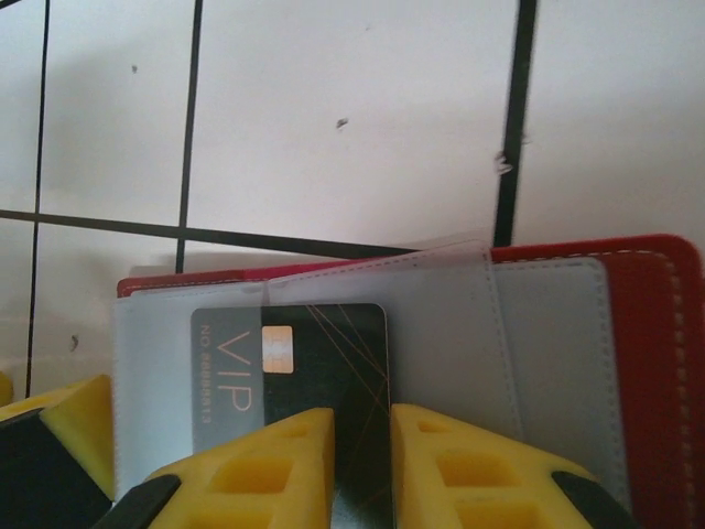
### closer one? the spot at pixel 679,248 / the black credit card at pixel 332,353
spot at pixel 679,248

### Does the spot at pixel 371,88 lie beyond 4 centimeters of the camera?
yep

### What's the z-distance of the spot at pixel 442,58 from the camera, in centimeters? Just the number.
9.5

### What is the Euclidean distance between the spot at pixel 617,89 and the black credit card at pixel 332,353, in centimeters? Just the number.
7.5

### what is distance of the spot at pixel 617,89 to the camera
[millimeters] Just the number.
78

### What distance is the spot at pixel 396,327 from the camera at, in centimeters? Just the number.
9.4

